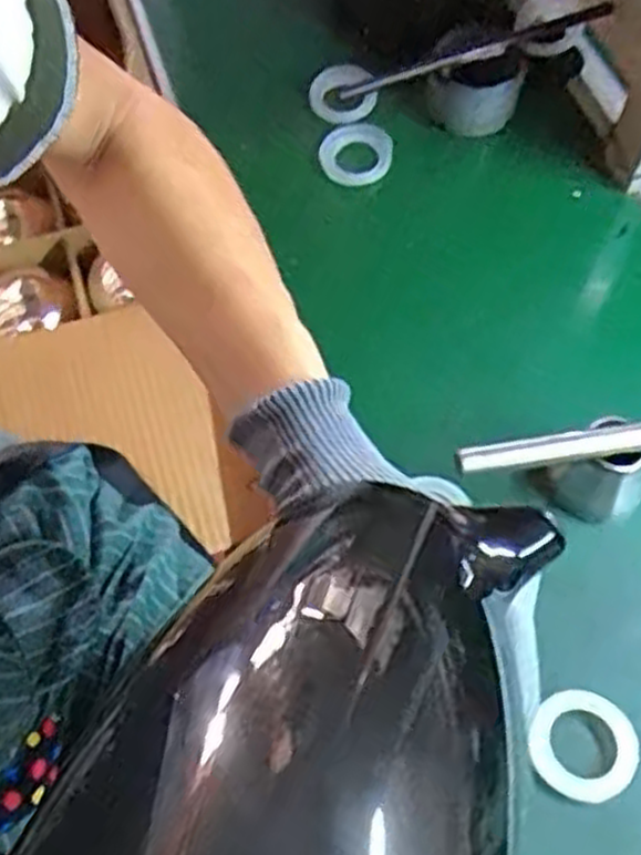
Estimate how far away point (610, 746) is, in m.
0.487
